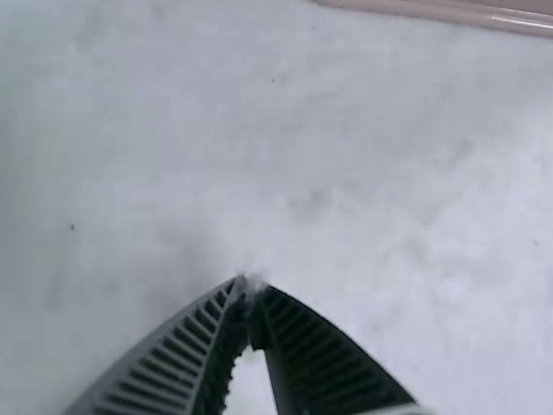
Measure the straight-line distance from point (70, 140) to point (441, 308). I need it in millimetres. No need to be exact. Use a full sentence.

As the crow flies, point (70, 140) to point (441, 308) is 125 millimeters.

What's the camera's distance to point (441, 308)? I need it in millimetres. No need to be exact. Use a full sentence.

The distance between the camera and point (441, 308) comes out to 137 millimeters.

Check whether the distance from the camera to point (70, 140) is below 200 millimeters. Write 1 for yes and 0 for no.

1

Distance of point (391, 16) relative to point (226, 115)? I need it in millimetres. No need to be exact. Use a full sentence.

Going straight from point (226, 115) to point (391, 16) covers 66 millimeters.

